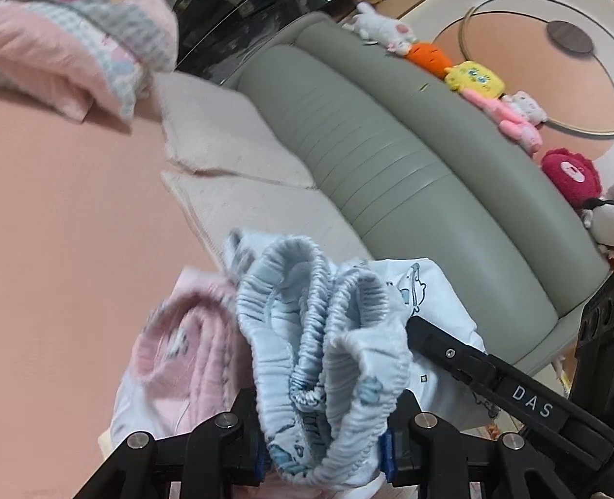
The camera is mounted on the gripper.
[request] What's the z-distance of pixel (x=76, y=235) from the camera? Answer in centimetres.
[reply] It's about 30.9 centimetres away.
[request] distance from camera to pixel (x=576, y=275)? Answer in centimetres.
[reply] Somewhere near 50.5 centimetres.
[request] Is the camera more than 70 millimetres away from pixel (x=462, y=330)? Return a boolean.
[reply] true
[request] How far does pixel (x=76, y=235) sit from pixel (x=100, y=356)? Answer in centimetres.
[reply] It comes to 17.3 centimetres.
